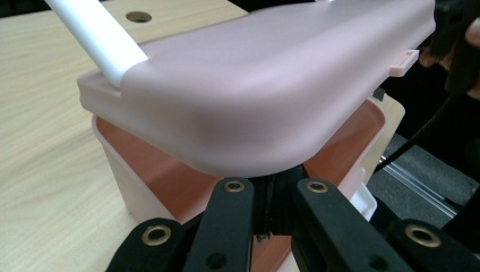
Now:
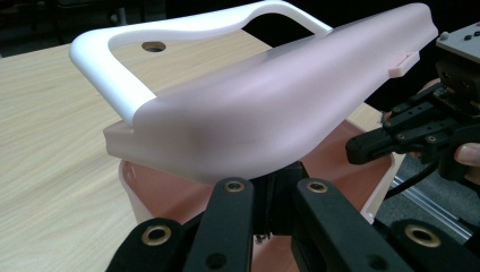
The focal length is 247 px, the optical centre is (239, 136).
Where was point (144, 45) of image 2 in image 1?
[128, 16]
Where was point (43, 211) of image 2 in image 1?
[18, 179]
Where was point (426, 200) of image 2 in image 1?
[414, 181]
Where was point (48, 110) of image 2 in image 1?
[22, 78]
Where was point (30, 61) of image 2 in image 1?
[0, 28]
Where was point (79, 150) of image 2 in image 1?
[58, 118]
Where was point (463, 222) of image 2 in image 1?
[449, 202]
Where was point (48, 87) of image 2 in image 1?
[22, 55]
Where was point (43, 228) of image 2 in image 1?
[18, 196]
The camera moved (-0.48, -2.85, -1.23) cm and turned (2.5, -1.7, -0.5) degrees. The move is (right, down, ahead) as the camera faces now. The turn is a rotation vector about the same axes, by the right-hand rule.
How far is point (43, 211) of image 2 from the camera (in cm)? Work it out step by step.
Match in image 1: (18, 179)
Lens distortion: small
Corrected for the turn = (18, 179) rotated by (-2.5, 1.7, 0.5) degrees = (29, 187)
Disparity in y = 187 - 211 = -24 px
Pixels from centre = 187 - 136 = 51 px
Depth = (focal length * move down - pixels from centre * move ahead) / disparity = (247 * (-2.85) - 51 * (-1.23)) / (-24) = (-703.95 - (-62.73)) / (-24) = -641.22 / (-24) = 26.7 cm
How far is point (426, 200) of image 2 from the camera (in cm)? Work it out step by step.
Match in image 1: (414, 181)
Lens distortion: small
Corrected for the turn = (414, 181) rotated by (-2.5, 1.7, 0.5) degrees = (426, 195)
Disparity in y = 195 - 200 = -5 px, too small to triangulate
Depth: about 122.7 cm
